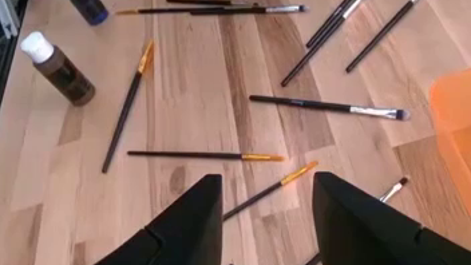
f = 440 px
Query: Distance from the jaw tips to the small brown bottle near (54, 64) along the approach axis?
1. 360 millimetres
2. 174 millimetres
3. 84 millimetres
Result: 1
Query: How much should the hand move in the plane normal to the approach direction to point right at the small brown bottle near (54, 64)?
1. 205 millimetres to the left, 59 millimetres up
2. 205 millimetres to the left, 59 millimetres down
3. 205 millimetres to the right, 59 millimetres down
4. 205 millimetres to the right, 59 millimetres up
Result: 2
